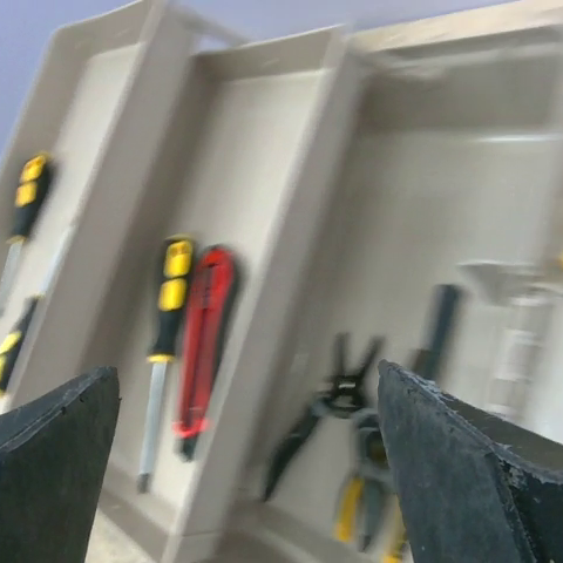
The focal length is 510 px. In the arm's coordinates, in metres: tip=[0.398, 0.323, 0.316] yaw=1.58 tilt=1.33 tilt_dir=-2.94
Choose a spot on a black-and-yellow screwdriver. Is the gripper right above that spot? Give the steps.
Black-and-yellow screwdriver: at (6, 357)
Where the gripper would land: (502, 467)
Gap right in the image ≈ -0.289 m
Gap up in the image ≈ 0.081 m
Image right, in the arm's axes = (cos(yaw), sin(yaw)) = (cos(1.58), sin(1.58)) = (-0.009, 1.000)
Image up, in the arm's axes = (-sin(yaw), cos(yaw)) = (-1.000, -0.009)
Move = gap right * image right + gap up * image up = -0.289 * (-0.009, 1.000) + 0.081 * (-1.000, -0.009) = (-0.078, -0.290) m
Goal = tip + move = (0.398, 0.323) + (-0.078, -0.290) = (0.320, 0.033) m
Length of the move = sqrt((-0.078)^2 + (-0.290)^2) = 0.300 m
Lined up (within 0.02 m)? 0.300 >= 0.02, so no
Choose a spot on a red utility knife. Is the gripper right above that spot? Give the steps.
Red utility knife: at (216, 269)
Where the gripper would land: (502, 467)
Gap right in the image ≈ -0.139 m
Gap up in the image ≈ 0.139 m
Image right, in the arm's axes = (cos(yaw), sin(yaw)) = (cos(1.58), sin(1.58)) = (-0.009, 1.000)
Image up, in the arm's axes = (-sin(yaw), cos(yaw)) = (-1.000, -0.009)
Move = gap right * image right + gap up * image up = -0.139 * (-0.009, 1.000) + 0.139 * (-1.000, -0.009) = (-0.138, -0.140) m
Goal = tip + move = (0.398, 0.323) + (-0.138, -0.140) = (0.260, 0.183) m
Length of the move = sqrt((-0.138)^2 + (-0.140)^2) = 0.197 m
Lined up (within 0.02 m)? 0.197 >= 0.02, so no
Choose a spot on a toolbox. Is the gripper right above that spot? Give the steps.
Toolbox: at (334, 157)
Where the gripper would land: (502, 467)
Gap right in the image ≈ -0.039 m
Gap up in the image ≈ 0.202 m
Image right, in the arm's axes = (cos(yaw), sin(yaw)) = (cos(1.58), sin(1.58)) = (-0.009, 1.000)
Image up, in the arm's axes = (-sin(yaw), cos(yaw)) = (-1.000, -0.009)
Move = gap right * image right + gap up * image up = -0.039 * (-0.009, 1.000) + 0.202 * (-1.000, -0.009) = (-0.202, -0.041) m
Goal = tip + move = (0.398, 0.323) + (-0.202, -0.041) = (0.196, 0.282) m
Length of the move = sqrt((-0.202)^2 + (-0.041)^2) = 0.206 m
Lined up (within 0.02 m)? 0.206 >= 0.02, so no
